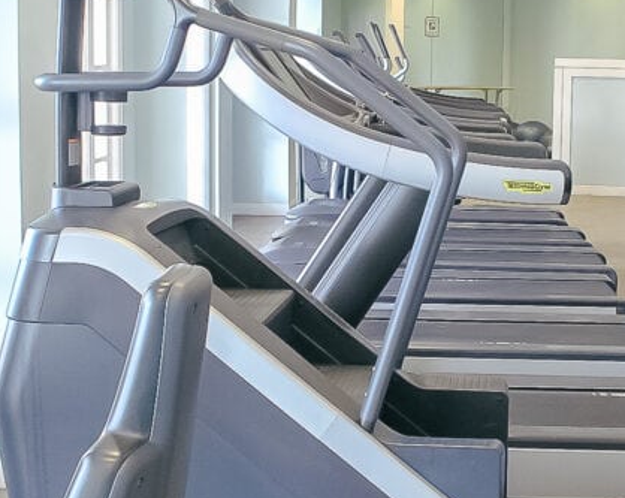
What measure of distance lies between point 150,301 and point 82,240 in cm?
131

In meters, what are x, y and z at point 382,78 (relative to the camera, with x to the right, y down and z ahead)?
(0.13, -0.32, 2.42)

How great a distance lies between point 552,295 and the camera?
17.7 feet

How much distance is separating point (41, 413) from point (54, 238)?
0.30m

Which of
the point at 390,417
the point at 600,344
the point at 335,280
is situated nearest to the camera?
the point at 390,417

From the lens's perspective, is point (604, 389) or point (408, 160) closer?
point (408, 160)

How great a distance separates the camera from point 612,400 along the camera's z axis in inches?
147

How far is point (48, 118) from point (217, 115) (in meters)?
4.00

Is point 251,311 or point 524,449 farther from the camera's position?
point 524,449

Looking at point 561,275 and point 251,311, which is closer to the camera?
point 251,311

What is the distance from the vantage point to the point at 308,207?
7.48 m

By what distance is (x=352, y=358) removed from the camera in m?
2.90

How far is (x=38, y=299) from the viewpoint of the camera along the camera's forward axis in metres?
2.24

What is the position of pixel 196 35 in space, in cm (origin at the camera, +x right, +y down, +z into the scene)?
(-59, -111, 684)

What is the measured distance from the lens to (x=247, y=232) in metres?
9.06

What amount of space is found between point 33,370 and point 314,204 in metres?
5.38

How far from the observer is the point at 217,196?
7.45 m

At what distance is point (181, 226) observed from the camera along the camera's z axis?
2689 mm

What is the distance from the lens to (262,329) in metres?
2.33

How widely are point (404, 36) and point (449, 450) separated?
47.3 ft

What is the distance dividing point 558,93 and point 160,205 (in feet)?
31.6

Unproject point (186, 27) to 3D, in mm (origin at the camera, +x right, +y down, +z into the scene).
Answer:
(-212, -375, 2239)

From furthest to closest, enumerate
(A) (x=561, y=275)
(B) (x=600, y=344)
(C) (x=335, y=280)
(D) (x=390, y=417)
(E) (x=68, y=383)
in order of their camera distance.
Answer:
(A) (x=561, y=275) → (B) (x=600, y=344) → (C) (x=335, y=280) → (D) (x=390, y=417) → (E) (x=68, y=383)
